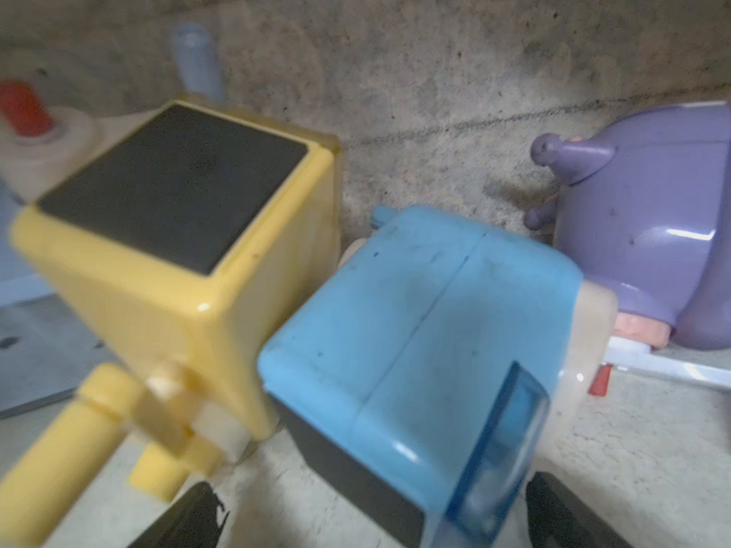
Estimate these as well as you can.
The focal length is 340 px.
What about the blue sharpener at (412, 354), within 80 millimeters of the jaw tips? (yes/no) yes
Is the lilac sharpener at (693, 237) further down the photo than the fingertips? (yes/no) no
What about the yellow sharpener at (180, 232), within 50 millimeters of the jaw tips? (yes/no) no
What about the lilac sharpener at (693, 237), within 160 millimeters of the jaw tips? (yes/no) yes
